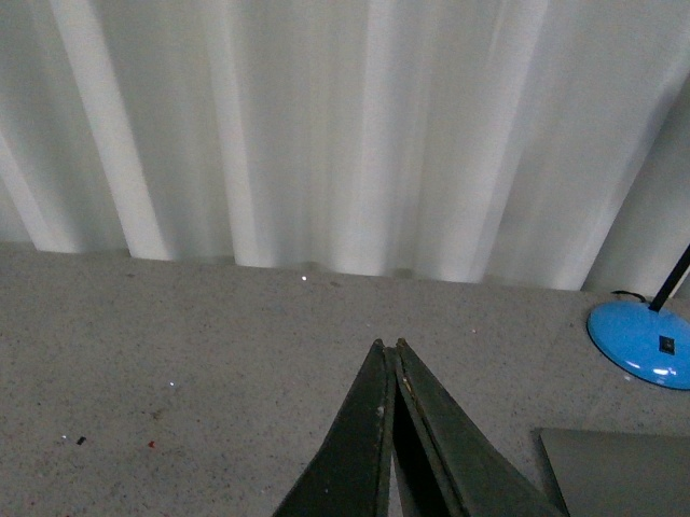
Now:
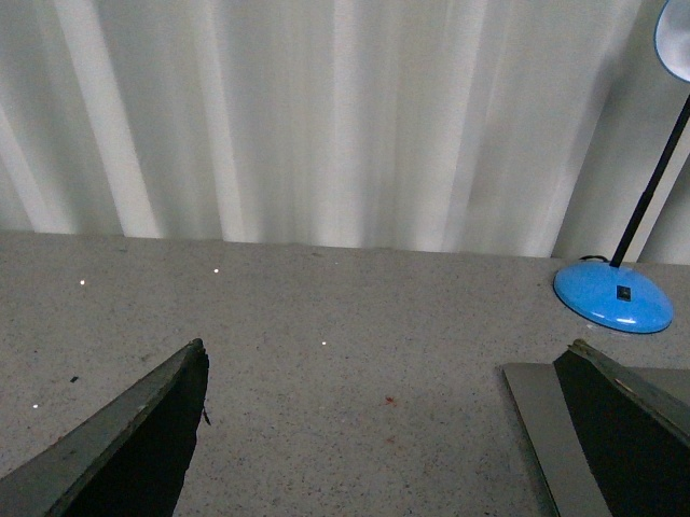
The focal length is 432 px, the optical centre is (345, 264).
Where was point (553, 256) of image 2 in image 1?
[584, 289]
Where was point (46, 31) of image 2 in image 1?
[45, 43]
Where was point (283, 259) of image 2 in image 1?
[299, 288]
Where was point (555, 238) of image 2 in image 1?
[588, 271]
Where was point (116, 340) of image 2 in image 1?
[125, 391]
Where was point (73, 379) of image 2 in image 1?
[80, 441]
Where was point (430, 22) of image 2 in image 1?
[472, 44]
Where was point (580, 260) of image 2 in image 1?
[613, 295]
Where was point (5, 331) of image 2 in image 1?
[6, 376]
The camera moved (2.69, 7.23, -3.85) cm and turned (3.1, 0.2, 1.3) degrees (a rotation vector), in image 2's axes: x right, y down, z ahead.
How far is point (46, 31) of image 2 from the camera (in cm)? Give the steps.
In image 1: (45, 43)
Lens distortion: small
With the camera's turn undone = (45, 43) rotated by (-3.1, -0.2, -1.3) degrees = (46, 78)
Disparity in y = 78 - 31 = 47 px
Pixels from centre = 78 - 264 = -186 px
Depth = (focal length * move down - pixels from centre * move ahead) / disparity = (432 * 7.23 - (-186) * (-3.85)) / 47 = (3123.36 - 716.1) / 47 = 2407.26 / 47 = 51.2 cm
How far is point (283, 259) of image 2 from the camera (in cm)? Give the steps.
In image 1: (299, 288)
Lens distortion: small
With the camera's turn undone = (299, 288) rotated by (-3.1, -0.2, -1.3) degrees = (298, 313)
Disparity in y = 313 - 259 = 54 px
Pixels from centre = 313 - 264 = 49 px
Depth = (focal length * move down - pixels from centre * move ahead) / disparity = (432 * 7.23 - 49 * (-3.85)) / 54 = (3123.36 - (-188.65)) / 54 = 3312.01 / 54 = 61.3 cm
